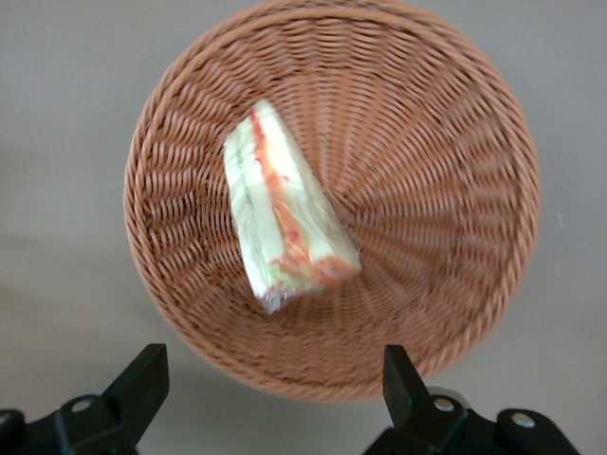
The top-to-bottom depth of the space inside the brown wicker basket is 5.0 centimeters.
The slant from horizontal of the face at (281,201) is 52 deg.
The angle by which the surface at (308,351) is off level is 61 deg.
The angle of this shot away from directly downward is 13 deg.
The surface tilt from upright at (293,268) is 73 deg.
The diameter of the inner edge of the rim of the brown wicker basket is 27.5 centimeters.
